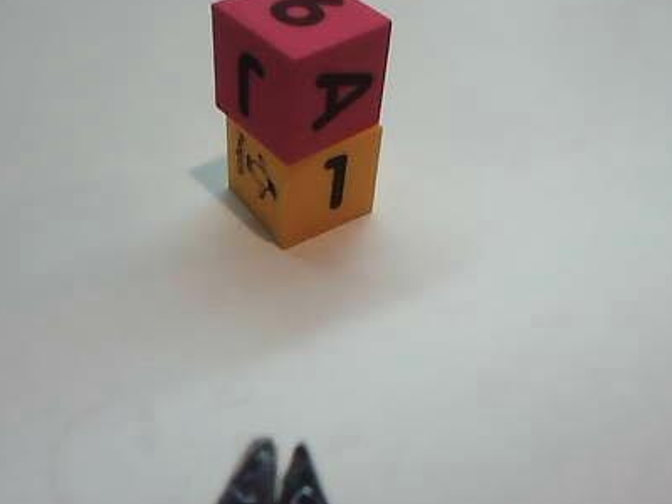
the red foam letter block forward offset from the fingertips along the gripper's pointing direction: 8 in
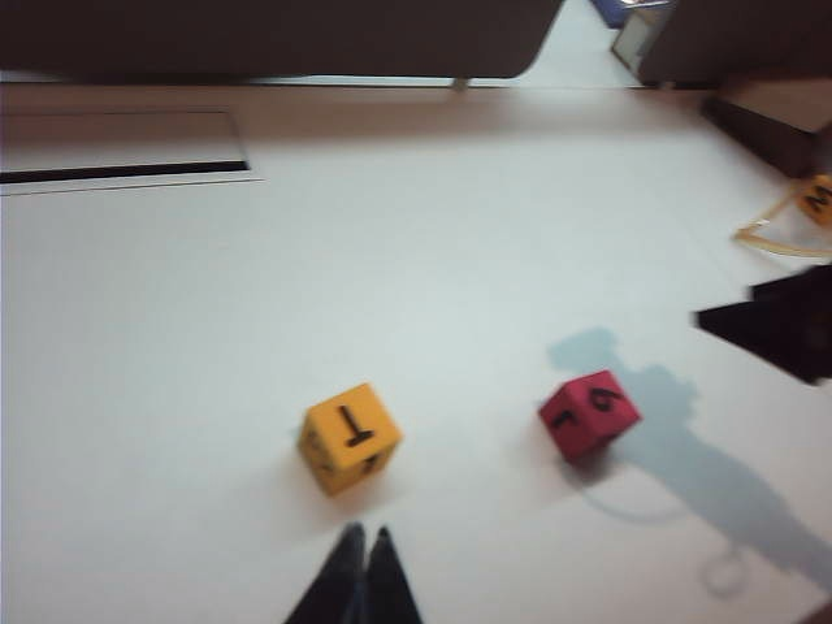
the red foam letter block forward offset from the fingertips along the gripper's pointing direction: 12 in
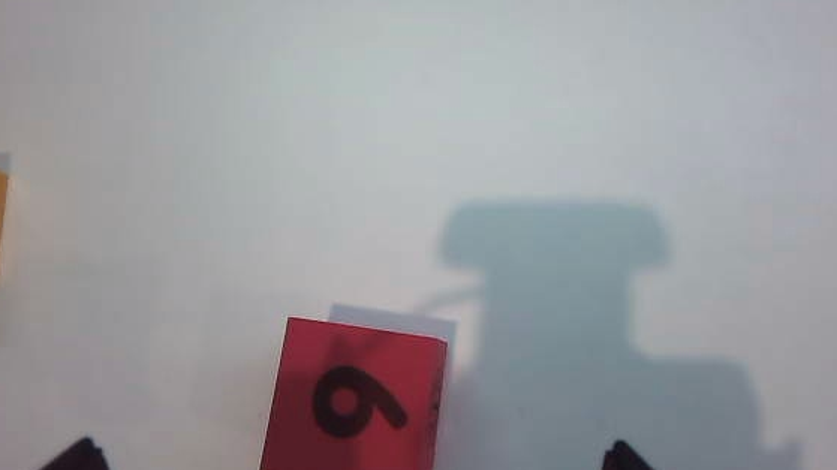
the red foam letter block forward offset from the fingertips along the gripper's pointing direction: 3 in
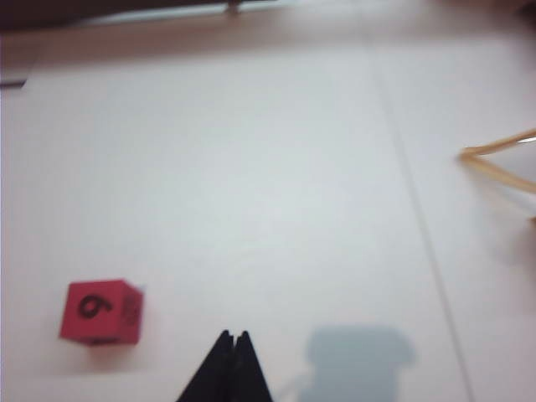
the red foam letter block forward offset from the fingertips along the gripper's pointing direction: 7 in
